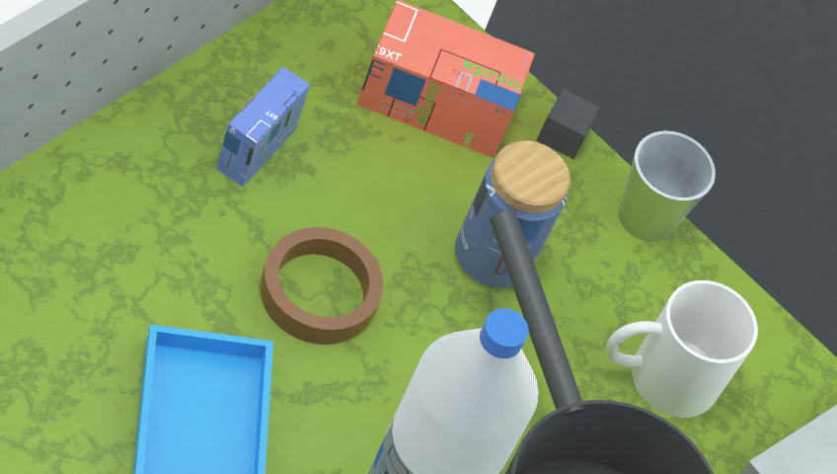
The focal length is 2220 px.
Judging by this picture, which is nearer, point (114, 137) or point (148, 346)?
point (148, 346)

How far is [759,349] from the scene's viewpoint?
1920mm

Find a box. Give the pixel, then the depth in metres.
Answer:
(263,126), 1.843 metres

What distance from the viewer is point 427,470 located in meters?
1.580

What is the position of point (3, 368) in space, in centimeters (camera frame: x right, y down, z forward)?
(-32.5, 10.3, 174.0)

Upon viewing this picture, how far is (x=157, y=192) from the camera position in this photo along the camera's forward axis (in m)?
1.864

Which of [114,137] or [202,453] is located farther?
[114,137]

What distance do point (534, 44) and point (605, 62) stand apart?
107mm

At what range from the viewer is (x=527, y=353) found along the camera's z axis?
1862 mm

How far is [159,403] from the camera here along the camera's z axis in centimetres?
175.1

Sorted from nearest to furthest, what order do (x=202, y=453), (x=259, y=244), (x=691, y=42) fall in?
1. (x=202, y=453)
2. (x=259, y=244)
3. (x=691, y=42)

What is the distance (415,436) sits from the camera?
1567 mm

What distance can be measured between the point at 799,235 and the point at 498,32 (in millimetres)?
433

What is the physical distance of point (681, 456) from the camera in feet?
5.745

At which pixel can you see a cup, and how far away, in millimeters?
(664, 184), 1965 millimeters

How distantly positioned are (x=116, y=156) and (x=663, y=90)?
0.747 metres

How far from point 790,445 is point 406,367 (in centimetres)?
32.3

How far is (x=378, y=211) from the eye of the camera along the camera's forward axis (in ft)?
6.253

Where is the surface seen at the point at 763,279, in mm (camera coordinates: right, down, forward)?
(380, 47, 2449)
